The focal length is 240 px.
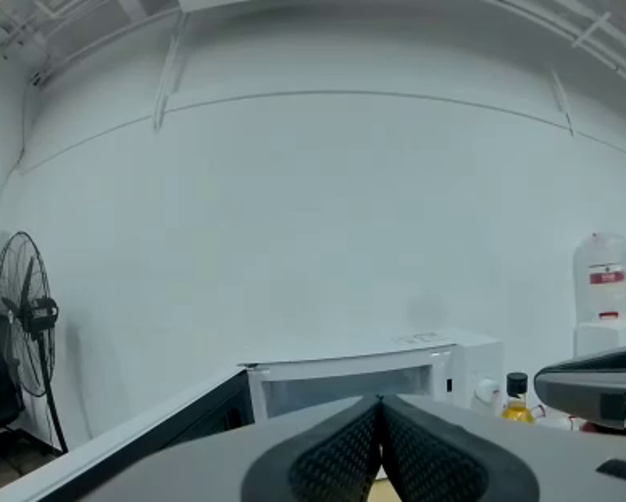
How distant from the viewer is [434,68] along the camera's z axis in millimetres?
1172

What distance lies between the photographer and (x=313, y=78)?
3.975 ft

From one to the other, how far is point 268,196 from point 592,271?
166.9 centimetres

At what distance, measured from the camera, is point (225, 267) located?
1.061 metres

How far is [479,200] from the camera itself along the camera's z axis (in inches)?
39.02

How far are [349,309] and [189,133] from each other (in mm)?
1191

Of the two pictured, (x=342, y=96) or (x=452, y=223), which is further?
(x=342, y=96)

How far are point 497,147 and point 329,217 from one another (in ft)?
3.267

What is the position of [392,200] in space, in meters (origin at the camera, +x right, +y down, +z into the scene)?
(0.345, -0.228, 1.034)

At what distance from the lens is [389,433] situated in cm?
8.4

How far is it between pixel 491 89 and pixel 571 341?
62.76 inches

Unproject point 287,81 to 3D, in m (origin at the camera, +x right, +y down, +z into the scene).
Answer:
(-0.169, -0.908, 1.221)

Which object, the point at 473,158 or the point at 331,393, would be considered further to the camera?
the point at 473,158

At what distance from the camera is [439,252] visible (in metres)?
0.968

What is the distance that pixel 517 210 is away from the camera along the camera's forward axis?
0.961m

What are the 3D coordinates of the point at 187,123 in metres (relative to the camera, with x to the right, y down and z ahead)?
(-0.683, -0.675, 1.232)

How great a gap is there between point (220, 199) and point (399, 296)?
0.901 metres

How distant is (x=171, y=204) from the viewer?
114.7cm

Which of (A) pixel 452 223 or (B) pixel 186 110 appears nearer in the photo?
(A) pixel 452 223

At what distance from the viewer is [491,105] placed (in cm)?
109.3

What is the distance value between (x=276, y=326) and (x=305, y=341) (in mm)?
134
